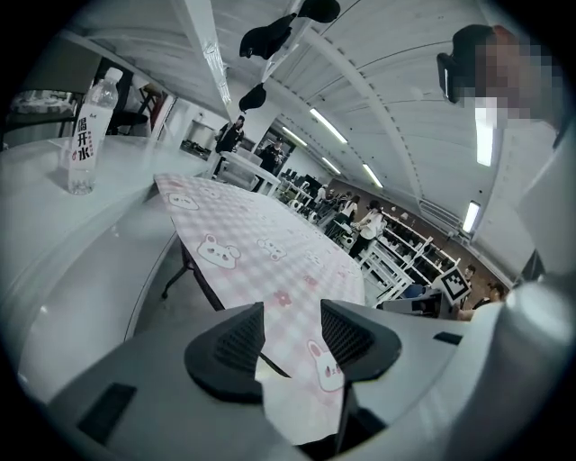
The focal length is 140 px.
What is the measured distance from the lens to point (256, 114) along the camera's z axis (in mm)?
3534

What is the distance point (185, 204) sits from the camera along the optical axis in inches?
10.72

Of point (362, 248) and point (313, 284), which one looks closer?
point (313, 284)

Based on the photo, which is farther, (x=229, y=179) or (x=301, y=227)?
(x=229, y=179)

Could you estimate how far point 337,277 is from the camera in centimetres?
43.3

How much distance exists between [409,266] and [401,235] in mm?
964

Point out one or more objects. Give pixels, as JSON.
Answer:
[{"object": "table", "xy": [184, 266]}, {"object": "white counter", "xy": [54, 235]}]

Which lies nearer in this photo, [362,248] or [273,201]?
[273,201]

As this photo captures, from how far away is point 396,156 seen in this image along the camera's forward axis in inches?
96.65

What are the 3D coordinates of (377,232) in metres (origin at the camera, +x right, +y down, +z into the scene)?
(1.788, 0.020, 2.486)

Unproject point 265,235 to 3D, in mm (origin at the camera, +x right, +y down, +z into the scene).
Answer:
(-73, 11, 398)

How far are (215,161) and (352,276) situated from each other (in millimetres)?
1372

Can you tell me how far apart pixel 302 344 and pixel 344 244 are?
14.812ft

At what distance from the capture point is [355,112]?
215.7 cm

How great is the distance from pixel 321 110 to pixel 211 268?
421.0 centimetres

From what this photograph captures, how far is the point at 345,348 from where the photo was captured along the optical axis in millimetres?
73

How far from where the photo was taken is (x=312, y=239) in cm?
63.1

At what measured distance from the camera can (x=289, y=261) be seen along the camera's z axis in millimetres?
352
